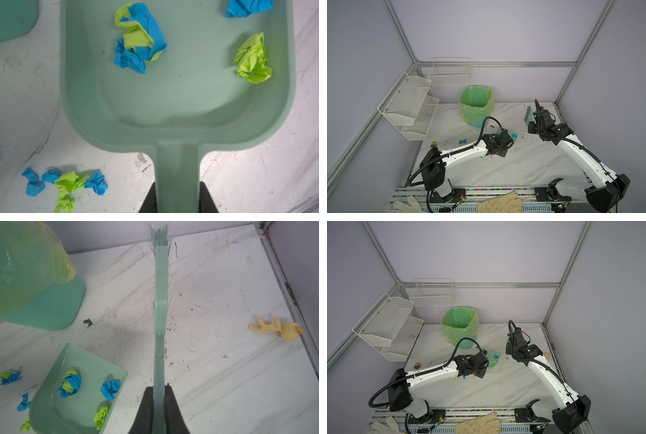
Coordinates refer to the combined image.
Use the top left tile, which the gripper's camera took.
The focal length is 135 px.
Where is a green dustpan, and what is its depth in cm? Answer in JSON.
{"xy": [188, 103], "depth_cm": 10.6}
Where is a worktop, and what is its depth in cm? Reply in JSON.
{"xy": [302, 161], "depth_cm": 22.4}
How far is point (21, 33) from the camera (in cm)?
19.2
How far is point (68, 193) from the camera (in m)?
0.206
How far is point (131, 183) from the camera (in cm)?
21.0
